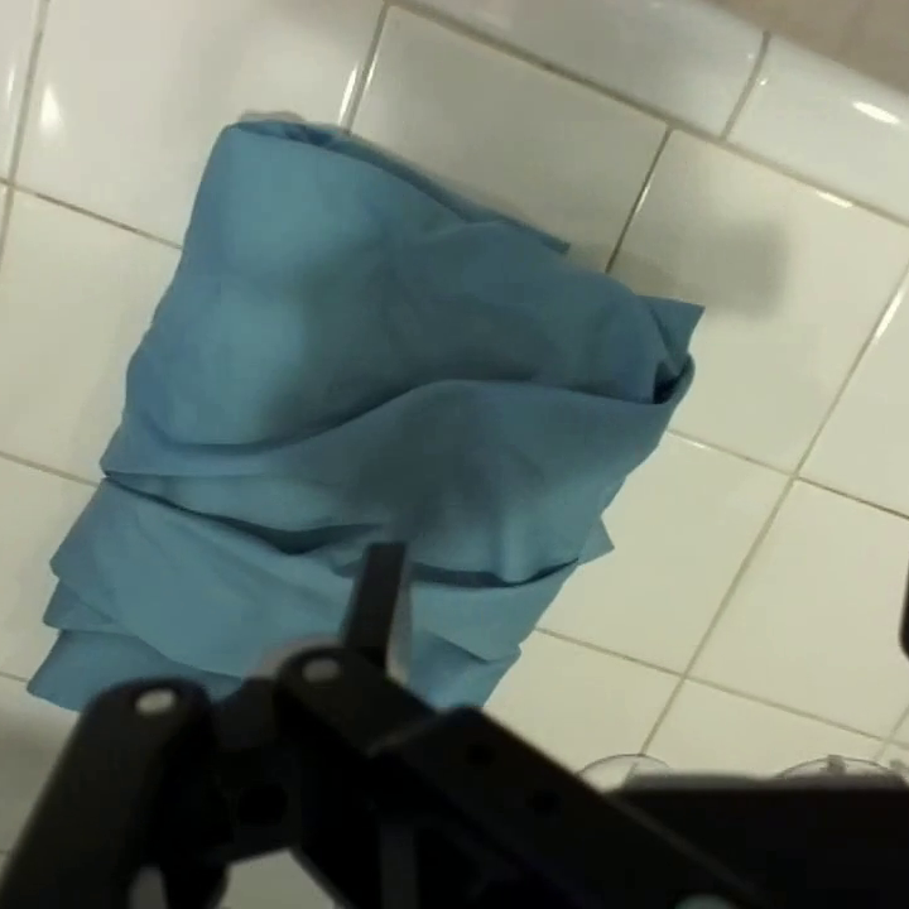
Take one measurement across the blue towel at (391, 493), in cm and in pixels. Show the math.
Actual span ≈ 18.2 cm
Edges: (125, 389), (577, 566)
Span in the image = √((577 − 125)² + (566 − 389)²) = 485 px
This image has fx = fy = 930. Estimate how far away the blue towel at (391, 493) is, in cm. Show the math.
Distance from the camera = focal length × actual span / span in the image = 930 × 18.2 / 485 = 34.9 cm
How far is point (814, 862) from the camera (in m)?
0.085
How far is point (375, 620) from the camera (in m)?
0.130
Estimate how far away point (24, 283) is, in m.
0.369
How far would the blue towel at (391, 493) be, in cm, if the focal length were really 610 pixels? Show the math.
Distance from the camera = focal length × actual span / span in the image = 610 × 18.2 / 485 = 22.9 cm
